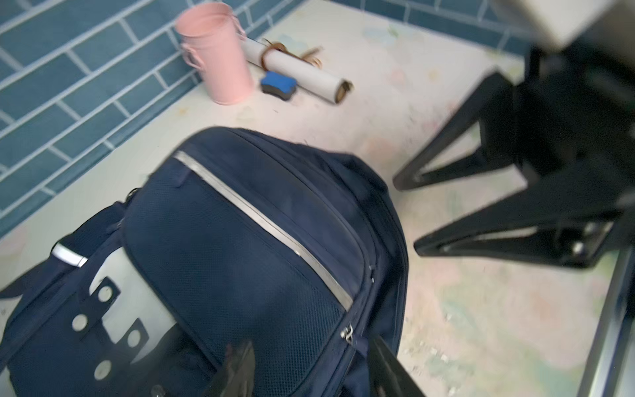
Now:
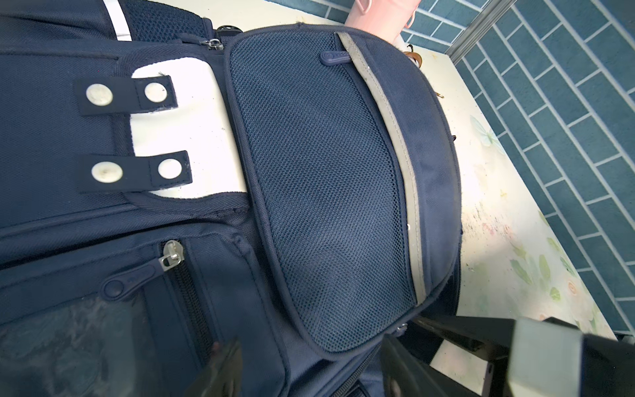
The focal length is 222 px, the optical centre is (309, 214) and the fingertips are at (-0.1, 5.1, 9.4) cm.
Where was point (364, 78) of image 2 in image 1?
[202, 178]
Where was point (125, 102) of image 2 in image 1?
[94, 315]
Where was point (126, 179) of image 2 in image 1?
[112, 364]
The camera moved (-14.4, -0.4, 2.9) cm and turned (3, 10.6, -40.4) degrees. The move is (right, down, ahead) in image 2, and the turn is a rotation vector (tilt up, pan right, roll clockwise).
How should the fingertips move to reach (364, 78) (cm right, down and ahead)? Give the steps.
In image 1: (202, 178)
Lens distortion: small
Without the rotation = (202, 178) rotated by (-3, -10.6, 40.4) degrees = (203, 106)
Parallax in x = 203 - 364 = -161 px
Pixels from centre = 203 - 309 = -106 px
Depth = (focal length × move right - pixels from centre × move ahead) / parallax = (222 × (-14.4) - (-106) × 2.9) / (-161) = (-3196.8 - (-307.4)) / (-161) = -2889.4 / (-161) = 17.9 cm
Right of the camera ≈ 4.5 cm
Down from the camera ≈ -10.2 cm
From the fingertips = (right, down, depth) - fingertips = (4.5, -10.2, 17.9) - (-0.1, 5.1, 9.4) = (4.6, -15.3, 8.5) cm
Between the fingers? no
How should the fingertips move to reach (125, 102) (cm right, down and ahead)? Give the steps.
In image 1: (94, 315)
Lens distortion: small
Without the rotation = (94, 315) rotated by (-3, -10.6, 40.4) degrees = (-30, 130)
Parallax in x = -30 - 125 = -155 px
Pixels from centre = -30 - 309 = -339 px
Depth = (focal length × move right - pixels from centre × move ahead) / parallax = (222 × (-14.4) - (-339) × 2.9) / (-155) = (-3196.8 - (-983.1)) / (-155) = -2213.7 / (-155) = 14.3 cm
Right of the camera ≈ -11.8 cm
Down from the camera ≈ -6.8 cm
From the fingertips = (right, down, depth) - fingertips = (-11.8, -6.8, 14.3) - (-0.1, 5.1, 9.4) = (-11.7, -11.9, 4.9) cm
Between the fingers? no
